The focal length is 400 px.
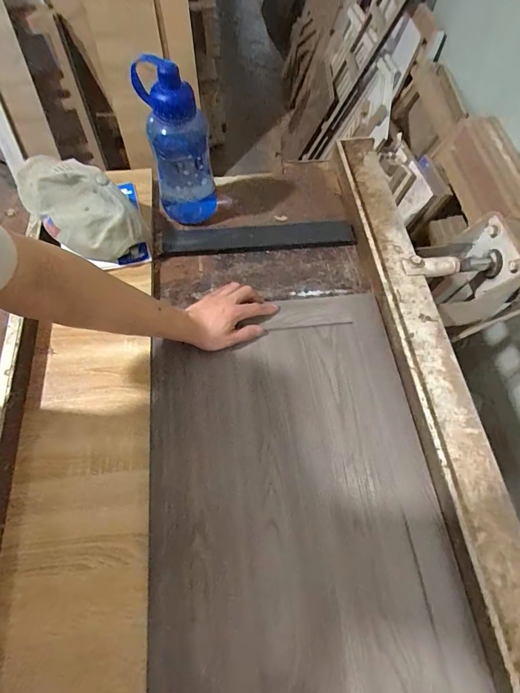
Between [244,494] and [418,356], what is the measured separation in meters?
0.339

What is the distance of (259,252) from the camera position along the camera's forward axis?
2.426 ft

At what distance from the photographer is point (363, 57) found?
4.724 feet

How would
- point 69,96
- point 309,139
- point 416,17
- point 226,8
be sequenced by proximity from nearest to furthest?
point 416,17
point 69,96
point 309,139
point 226,8

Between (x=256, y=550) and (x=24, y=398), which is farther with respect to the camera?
(x=24, y=398)

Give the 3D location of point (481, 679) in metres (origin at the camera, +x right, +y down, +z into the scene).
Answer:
(0.251, 0.378, 0.449)

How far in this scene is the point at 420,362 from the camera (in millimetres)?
619

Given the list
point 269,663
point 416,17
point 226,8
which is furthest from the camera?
point 226,8

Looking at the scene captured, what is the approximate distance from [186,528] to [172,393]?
0.190m

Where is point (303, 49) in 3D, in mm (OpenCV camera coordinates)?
(201, -1367, 1817)

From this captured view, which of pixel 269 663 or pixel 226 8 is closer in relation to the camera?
pixel 269 663

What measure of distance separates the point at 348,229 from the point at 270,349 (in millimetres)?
300

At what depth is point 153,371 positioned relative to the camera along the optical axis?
60.8 cm

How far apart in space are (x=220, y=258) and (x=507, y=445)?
3.162 ft

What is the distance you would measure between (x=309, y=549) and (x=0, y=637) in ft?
1.213

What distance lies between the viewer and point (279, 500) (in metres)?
0.540

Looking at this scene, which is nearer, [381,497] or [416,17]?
[381,497]

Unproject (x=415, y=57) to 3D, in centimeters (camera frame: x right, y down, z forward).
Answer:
(43.9, -81.9, 111.9)

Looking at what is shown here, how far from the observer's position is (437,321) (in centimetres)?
65.3

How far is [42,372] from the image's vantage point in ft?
1.947

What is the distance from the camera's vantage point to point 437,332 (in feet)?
2.118

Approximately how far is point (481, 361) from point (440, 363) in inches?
25.93

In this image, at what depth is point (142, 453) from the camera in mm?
546
